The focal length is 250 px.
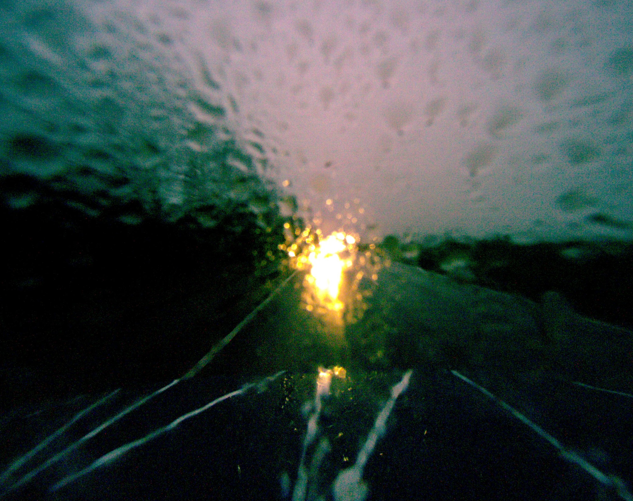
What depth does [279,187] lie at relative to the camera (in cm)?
4027

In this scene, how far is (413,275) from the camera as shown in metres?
12.1

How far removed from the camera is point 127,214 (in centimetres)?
1238

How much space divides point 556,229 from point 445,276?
11.3 m

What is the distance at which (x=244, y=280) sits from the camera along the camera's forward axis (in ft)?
43.3

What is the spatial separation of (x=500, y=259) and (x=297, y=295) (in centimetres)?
3415

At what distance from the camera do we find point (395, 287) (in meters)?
8.95

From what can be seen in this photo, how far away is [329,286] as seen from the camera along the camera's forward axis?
30.7ft

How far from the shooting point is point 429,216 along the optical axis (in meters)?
2.26

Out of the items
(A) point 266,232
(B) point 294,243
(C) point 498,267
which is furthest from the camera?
(B) point 294,243

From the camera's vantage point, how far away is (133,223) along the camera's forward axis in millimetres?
12559

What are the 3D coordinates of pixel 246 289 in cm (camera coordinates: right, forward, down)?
(-288, 1043, 160)

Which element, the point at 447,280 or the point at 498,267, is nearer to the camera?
the point at 447,280

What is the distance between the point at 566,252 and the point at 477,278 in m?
45.2

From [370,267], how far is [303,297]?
8.28m

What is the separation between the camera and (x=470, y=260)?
101ft

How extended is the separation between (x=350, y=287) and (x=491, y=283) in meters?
5.74

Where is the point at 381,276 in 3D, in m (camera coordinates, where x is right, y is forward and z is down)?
(3.00, 11.34, 1.21)

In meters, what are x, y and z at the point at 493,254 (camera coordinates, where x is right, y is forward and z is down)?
(29.07, 39.71, 0.65)

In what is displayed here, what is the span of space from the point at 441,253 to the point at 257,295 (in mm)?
44241

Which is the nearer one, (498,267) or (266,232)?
(498,267)

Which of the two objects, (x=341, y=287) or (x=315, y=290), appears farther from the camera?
(x=341, y=287)

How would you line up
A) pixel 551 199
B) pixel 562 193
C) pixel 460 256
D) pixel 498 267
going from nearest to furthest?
pixel 562 193
pixel 551 199
pixel 498 267
pixel 460 256
